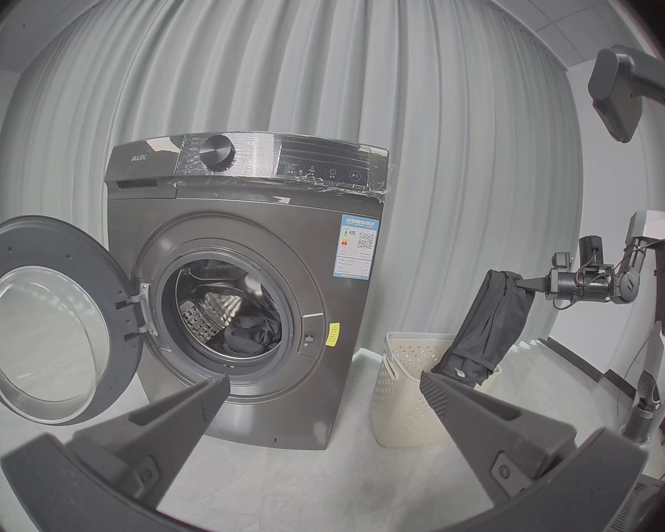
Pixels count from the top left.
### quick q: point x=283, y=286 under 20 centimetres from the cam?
No.

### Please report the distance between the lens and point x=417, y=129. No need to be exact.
81 centimetres.

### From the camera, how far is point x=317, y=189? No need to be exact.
32 centimetres.

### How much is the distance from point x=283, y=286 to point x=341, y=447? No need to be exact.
62 centimetres.

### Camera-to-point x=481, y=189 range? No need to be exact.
88 centimetres.

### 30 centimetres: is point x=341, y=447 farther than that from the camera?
Yes.

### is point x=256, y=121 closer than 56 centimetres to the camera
No.

